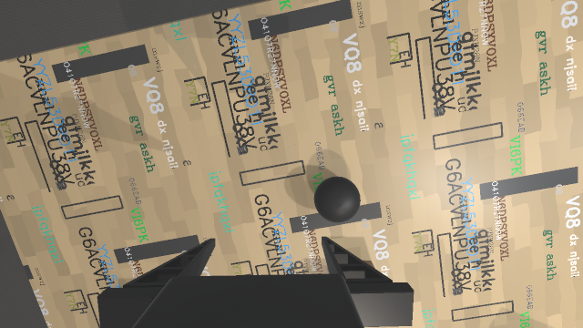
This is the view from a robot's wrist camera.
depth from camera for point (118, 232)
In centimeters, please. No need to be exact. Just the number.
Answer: 28
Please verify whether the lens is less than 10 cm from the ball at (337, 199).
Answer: no
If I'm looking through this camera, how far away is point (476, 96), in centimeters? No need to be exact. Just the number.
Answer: 25
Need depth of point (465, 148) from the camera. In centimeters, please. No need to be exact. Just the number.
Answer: 26
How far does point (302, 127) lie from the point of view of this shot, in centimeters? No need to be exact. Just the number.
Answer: 26
